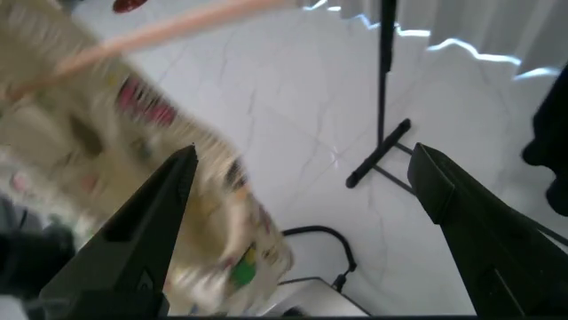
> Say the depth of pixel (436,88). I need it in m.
1.310 metres.
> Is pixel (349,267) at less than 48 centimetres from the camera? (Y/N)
N.
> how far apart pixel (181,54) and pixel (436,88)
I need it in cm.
161.7 centimetres.
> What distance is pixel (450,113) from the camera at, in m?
1.238 metres.
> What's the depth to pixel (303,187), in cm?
126.3 centimetres.
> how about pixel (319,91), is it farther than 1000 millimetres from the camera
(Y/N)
Y.
